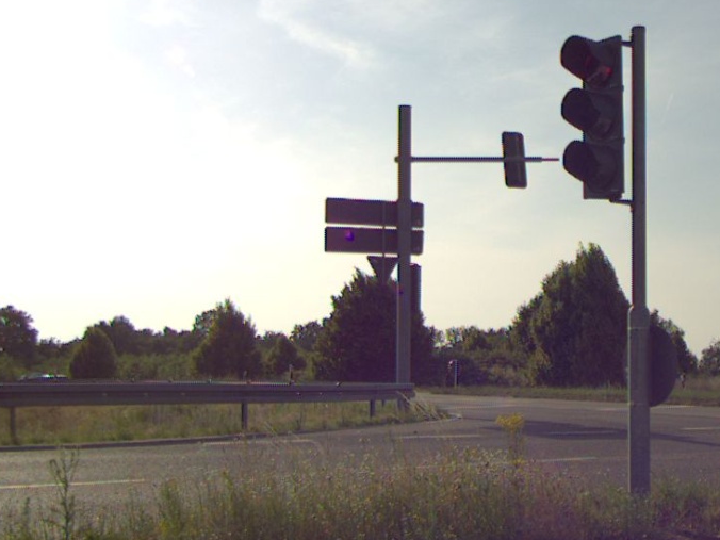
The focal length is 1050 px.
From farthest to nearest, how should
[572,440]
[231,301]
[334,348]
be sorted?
[231,301], [334,348], [572,440]

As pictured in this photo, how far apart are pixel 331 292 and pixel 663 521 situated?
59565mm

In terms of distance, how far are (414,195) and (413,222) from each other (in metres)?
0.65

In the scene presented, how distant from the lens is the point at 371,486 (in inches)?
261

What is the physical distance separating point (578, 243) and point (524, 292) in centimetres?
1345

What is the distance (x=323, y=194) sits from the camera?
26151mm

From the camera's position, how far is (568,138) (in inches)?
297

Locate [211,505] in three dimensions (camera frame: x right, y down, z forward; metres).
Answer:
(-0.84, 1.30, 6.03)

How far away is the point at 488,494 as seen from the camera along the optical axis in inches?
256

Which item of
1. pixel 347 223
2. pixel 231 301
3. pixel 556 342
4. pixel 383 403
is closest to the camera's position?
pixel 383 403

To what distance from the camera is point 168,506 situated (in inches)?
240

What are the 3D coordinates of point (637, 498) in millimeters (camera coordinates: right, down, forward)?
(1920, 1512, 7024)

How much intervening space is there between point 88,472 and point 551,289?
47.2m

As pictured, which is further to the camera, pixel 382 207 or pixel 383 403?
pixel 382 207

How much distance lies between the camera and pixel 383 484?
269 inches

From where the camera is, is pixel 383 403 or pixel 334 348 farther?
pixel 334 348

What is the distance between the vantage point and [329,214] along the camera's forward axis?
85.5ft

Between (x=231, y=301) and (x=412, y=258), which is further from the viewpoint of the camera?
(x=231, y=301)

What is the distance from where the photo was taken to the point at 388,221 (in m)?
26.3

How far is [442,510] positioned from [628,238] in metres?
2.50

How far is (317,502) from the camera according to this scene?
240 inches

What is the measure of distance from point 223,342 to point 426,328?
16.4 metres

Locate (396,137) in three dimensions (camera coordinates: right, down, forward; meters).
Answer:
(0.98, -3.13, 26.22)
